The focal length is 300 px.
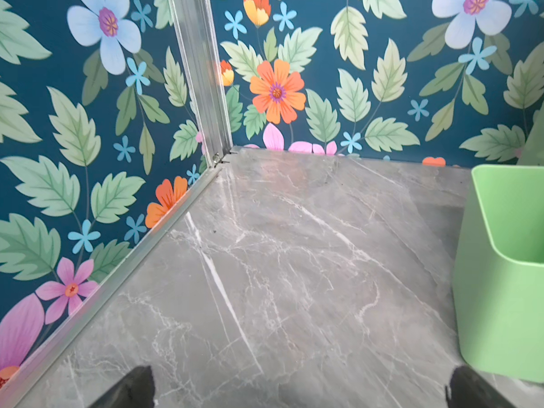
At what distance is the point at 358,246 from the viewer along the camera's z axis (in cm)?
29.5

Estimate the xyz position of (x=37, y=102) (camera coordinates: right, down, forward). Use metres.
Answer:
(-0.201, -0.082, 0.288)

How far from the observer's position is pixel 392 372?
19.7 cm

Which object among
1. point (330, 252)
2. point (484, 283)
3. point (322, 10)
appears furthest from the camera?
point (322, 10)

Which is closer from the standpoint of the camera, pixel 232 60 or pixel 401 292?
pixel 401 292

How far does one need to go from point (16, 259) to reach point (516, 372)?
39.6 centimetres

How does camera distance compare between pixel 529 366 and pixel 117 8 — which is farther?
pixel 117 8

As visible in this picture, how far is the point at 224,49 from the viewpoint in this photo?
46.1cm

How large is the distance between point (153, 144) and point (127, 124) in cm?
4.7

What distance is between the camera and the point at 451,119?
0.395 meters

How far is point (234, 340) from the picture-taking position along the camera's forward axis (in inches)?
9.15

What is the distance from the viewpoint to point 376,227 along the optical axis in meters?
0.313

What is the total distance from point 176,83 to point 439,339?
0.433 metres

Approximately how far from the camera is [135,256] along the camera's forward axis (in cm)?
35.1

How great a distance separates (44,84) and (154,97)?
13.6cm

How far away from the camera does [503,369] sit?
0.597ft

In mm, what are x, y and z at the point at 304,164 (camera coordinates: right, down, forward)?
(47, -52, 431)

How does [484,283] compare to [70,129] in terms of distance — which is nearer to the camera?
[484,283]

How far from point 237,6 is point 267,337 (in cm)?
39.8

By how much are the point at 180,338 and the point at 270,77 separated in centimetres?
35.6

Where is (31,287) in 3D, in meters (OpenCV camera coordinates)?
(-0.215, 0.071, 0.297)

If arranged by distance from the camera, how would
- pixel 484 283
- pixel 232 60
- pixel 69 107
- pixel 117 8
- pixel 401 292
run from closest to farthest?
pixel 484 283 → pixel 401 292 → pixel 69 107 → pixel 117 8 → pixel 232 60

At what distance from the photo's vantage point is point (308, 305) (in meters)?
0.248
